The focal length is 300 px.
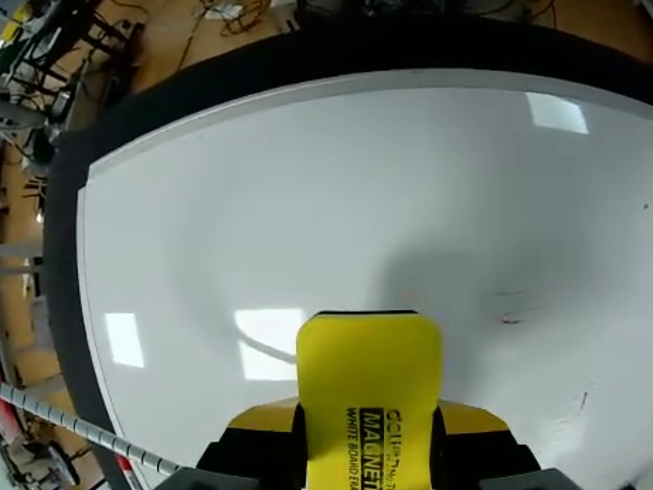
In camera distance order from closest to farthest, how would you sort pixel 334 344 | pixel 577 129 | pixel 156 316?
pixel 334 344, pixel 577 129, pixel 156 316

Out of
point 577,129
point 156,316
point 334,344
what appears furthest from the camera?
point 156,316

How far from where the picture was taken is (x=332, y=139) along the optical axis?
181 millimetres

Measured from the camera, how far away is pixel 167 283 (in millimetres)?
205

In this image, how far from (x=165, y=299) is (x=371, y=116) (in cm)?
19.7

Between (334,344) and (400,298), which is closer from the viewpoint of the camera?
(334,344)

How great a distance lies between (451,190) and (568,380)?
0.516 feet

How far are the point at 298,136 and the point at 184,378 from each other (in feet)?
0.647

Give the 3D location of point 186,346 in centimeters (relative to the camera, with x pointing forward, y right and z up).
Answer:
(20.0, -10.9, -7.3)

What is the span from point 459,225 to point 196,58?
1.487 metres

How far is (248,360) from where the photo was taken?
18.8 centimetres

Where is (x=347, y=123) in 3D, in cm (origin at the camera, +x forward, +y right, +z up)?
(18.0, 1.2, 7.7)

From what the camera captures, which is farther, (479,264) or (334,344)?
(479,264)

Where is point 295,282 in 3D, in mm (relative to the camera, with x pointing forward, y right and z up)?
(183, -19, -23)

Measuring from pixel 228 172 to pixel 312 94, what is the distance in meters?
0.077

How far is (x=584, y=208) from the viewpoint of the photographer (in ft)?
0.470

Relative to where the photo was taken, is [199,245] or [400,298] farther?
[199,245]

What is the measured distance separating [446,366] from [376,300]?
0.061m

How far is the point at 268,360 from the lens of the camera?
0.608 feet

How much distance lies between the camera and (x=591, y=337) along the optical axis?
13.7 centimetres

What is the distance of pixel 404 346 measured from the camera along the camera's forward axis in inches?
3.35

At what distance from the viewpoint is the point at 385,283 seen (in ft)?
0.561

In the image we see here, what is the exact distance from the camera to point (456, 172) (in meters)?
0.164
